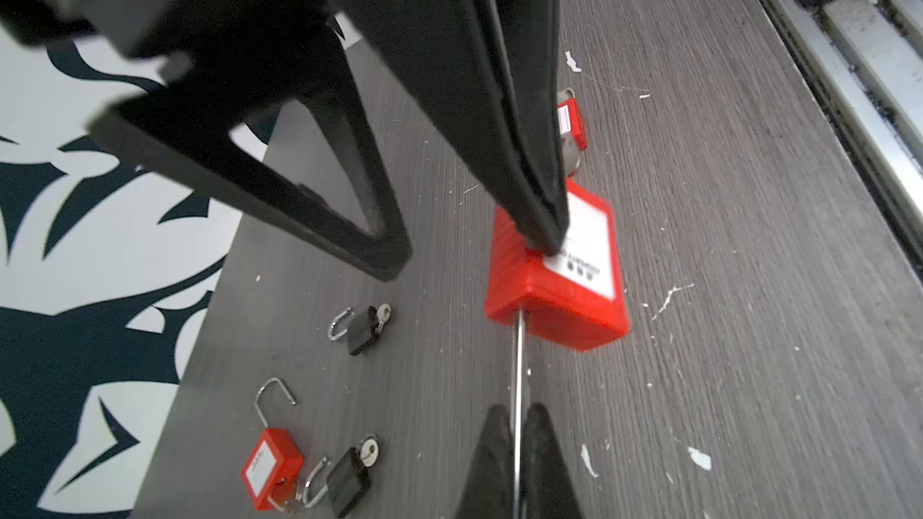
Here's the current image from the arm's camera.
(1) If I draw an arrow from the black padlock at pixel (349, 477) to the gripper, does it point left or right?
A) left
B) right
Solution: B)
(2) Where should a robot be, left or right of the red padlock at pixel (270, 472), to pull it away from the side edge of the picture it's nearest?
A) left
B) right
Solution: B)
